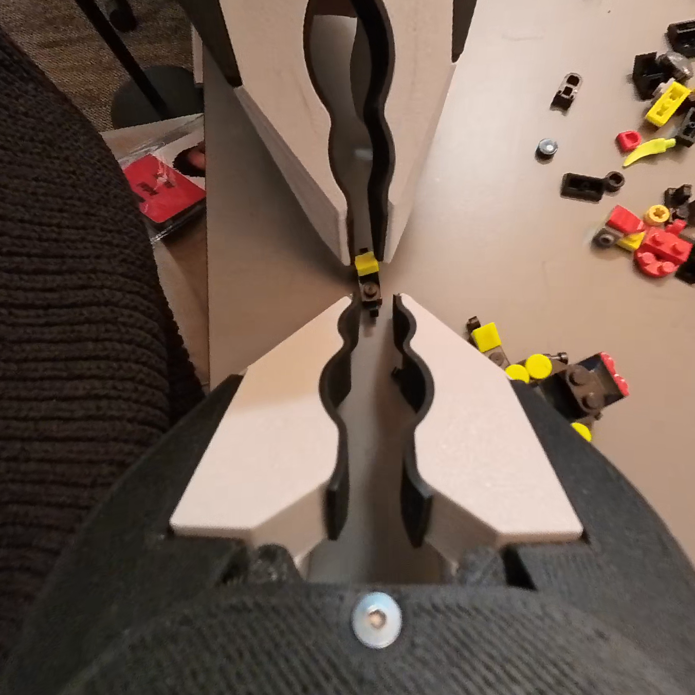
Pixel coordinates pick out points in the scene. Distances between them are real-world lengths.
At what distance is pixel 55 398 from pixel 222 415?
8.4 cm

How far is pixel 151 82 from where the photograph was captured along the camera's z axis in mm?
933

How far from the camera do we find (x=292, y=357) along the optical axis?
101 mm

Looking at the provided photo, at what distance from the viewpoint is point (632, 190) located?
0.159m

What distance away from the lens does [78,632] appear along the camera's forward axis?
56 millimetres

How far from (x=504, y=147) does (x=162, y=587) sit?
18.6 centimetres

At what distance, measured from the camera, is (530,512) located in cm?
6.5

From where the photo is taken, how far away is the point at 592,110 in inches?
6.63

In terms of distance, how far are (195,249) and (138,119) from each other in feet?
3.438

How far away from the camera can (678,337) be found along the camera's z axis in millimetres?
146

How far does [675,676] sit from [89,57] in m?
1.486

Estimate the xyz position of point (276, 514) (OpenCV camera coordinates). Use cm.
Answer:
(-1.1, 2.6, 6.7)

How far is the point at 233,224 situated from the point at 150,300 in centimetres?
4.4

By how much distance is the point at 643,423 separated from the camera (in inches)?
5.58

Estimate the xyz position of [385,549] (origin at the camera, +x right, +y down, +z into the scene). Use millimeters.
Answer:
(14, 68, 143)

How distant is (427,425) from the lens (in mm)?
81

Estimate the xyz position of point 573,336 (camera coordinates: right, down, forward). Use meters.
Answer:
(0.086, -0.004, 0.151)
